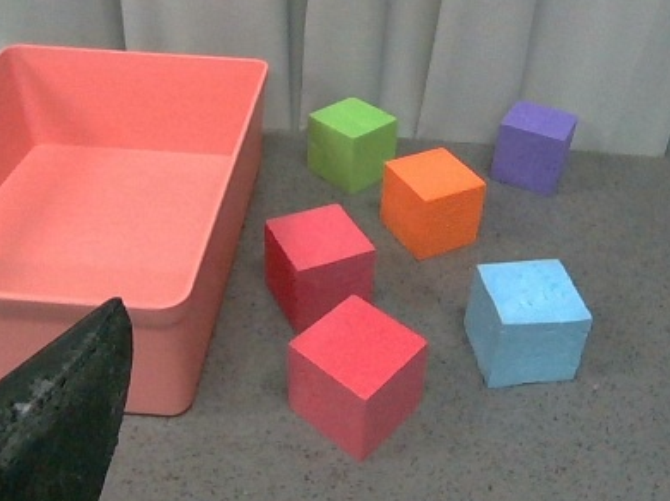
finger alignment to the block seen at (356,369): 0.6 centimeters to the left, 20.7 centimeters down
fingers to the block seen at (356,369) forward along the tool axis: 20.6 centimeters
